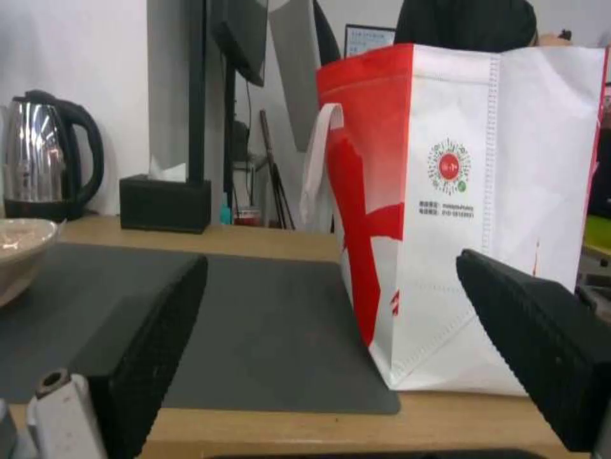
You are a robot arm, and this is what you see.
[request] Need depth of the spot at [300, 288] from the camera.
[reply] Roughly 22.4 in.
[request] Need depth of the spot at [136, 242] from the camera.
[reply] Roughly 27.4 in.
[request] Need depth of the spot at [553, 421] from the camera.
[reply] Roughly 3.2 in.
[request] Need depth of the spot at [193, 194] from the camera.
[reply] Roughly 30.8 in.
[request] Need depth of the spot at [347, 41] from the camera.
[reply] Roughly 101.6 in.
